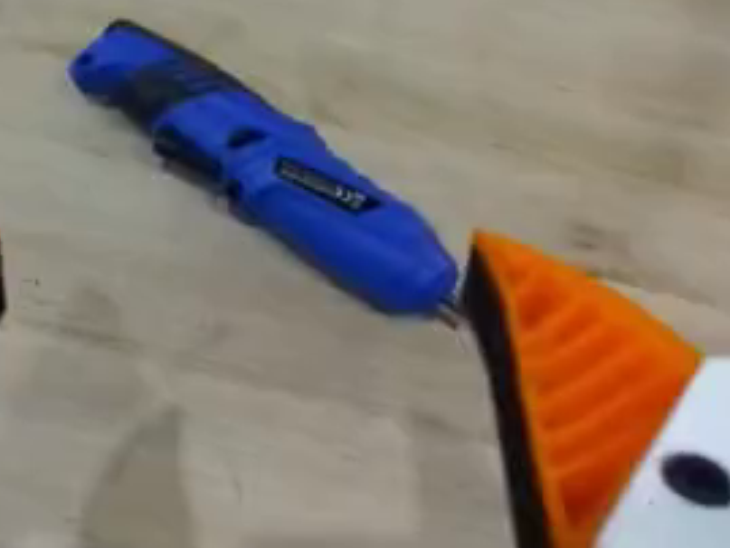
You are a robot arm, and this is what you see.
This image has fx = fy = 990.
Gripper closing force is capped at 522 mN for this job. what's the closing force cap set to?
The closing force cap is 522 mN.

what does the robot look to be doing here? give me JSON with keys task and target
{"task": "probably reaching for or just released a tool", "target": "blue cordless screwdriver"}

how far is it the surface at 516,109 to the blue screwdriver @ 261,169
(Unit: centimetres) Digits only.
15.5

In this picture, how far from the camera is the surface at 280,226? (Unit: centimetres) Digits only.
45.9

Camera distance of the surface at 169,90? (Unit: centimetres) Digits only.
45.4

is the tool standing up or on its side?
It's lying on its side.

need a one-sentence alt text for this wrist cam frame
A blue cordless screwdriver on a pale wood-look surface, with an orange ribbed gripper finger at the lower right.

What is the depth value of the blue screwdriver @ 261,169? (Unit: centimetres) Digits only.
45.1

